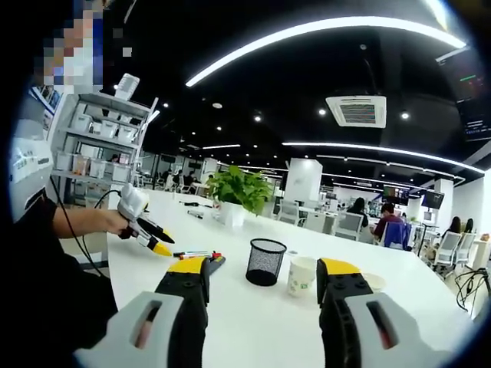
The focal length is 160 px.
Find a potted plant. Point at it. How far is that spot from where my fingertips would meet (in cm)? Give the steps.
Where the fingertips would meet: pixel (270, 252), depth ≈ 12.8 cm
Potted plant: pixel (238, 189), depth ≈ 81.5 cm
Ahead = object depth − fingertip depth = 81.5 − 12.8 = 68.7 cm
Right of the fingertips ≈ -10.8 cm
Down from the fingertips ≈ -3.6 cm
Distance = √(ahead² + right² + down²) = √(68.7² + (-10.8)² + (-3.6)²) = 69.6 cm
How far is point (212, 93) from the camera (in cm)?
295.3
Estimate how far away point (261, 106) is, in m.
3.24
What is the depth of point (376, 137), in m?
3.02
